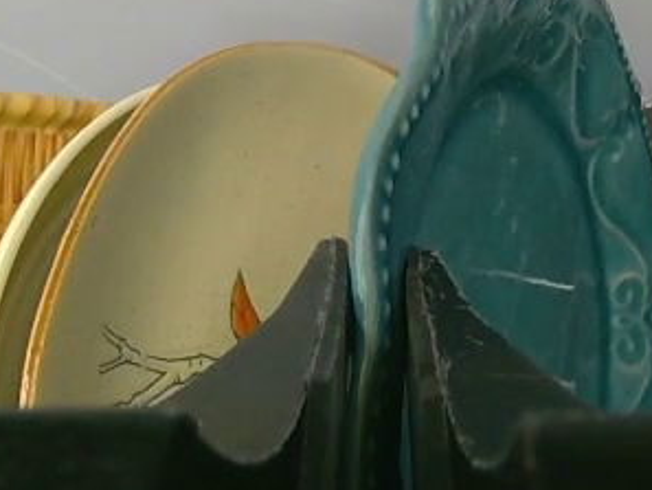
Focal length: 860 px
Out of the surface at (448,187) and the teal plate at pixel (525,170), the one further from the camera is the teal plate at pixel (525,170).
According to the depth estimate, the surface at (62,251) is 7.4 inches from the camera.
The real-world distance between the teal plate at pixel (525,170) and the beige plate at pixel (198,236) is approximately 3.2 inches.
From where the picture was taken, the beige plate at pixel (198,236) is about 8.5 inches away.
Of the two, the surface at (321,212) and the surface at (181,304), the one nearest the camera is the surface at (181,304).
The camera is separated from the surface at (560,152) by 8.6 inches.
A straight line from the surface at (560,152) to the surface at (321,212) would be 2.7 inches long.
